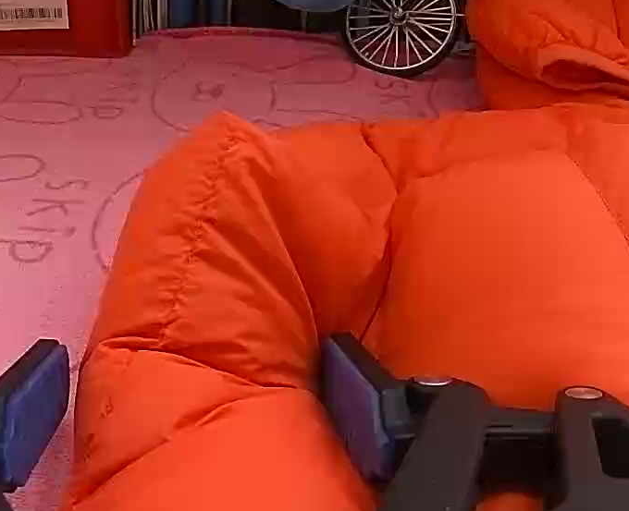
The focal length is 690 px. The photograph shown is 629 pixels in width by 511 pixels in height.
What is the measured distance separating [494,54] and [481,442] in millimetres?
234

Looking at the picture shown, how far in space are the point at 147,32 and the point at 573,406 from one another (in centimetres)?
32.1

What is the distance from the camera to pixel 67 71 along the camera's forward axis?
0.321 meters

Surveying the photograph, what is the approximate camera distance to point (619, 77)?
258 mm

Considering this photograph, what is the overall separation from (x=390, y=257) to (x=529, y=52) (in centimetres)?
14.1

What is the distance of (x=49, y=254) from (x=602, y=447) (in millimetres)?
174

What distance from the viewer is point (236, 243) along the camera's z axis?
0.147 meters

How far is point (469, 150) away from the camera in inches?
7.94

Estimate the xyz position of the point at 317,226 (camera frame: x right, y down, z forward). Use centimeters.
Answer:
(0.1, -0.7, 16.1)

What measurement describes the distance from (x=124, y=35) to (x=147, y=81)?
41 millimetres

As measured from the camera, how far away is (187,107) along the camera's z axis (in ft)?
0.982

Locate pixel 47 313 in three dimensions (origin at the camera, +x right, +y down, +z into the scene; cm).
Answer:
(-7.6, 1.8, 18.8)

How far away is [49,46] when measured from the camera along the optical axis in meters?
0.340

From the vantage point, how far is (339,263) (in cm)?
16.2

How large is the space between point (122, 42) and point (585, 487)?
0.325m

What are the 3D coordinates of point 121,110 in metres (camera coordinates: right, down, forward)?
(-0.085, -0.064, 0.294)

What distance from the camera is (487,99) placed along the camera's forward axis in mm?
301

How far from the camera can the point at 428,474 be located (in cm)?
8.2
